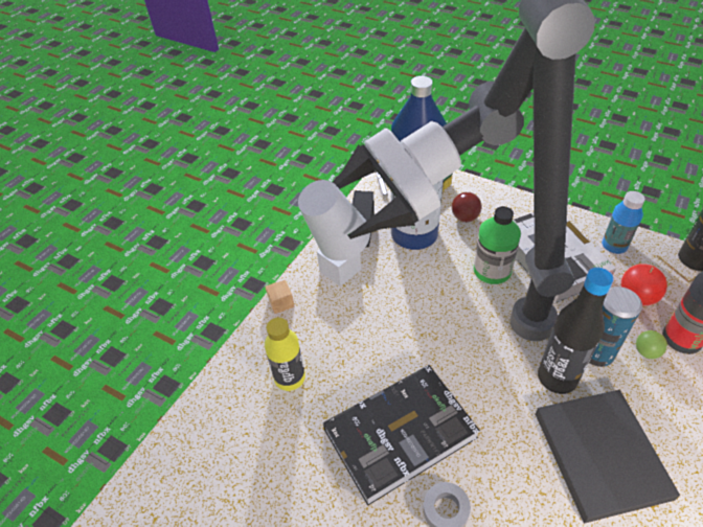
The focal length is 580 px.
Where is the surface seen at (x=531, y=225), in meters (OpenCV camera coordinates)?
(0.322, -0.068, 1.017)

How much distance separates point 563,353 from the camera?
76.5cm

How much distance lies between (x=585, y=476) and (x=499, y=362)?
0.20 metres

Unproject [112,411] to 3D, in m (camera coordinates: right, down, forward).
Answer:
(-0.765, 0.474, 1.877)

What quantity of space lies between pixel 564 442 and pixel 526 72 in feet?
1.58

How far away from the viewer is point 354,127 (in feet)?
9.33

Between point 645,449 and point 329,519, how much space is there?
1.397ft

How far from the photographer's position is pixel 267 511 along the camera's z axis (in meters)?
0.75

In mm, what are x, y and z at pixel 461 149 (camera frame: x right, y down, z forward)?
(131, -136, 680)

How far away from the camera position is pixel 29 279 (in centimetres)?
227.3

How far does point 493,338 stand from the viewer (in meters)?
0.90

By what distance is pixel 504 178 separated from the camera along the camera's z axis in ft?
8.33

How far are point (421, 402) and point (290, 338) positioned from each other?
205 mm

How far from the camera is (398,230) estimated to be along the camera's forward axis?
1.02 metres

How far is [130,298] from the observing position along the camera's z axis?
218.6 cm

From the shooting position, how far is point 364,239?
71.1 cm

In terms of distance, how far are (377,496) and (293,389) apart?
0.662 feet

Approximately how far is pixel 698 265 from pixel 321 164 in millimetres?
1902
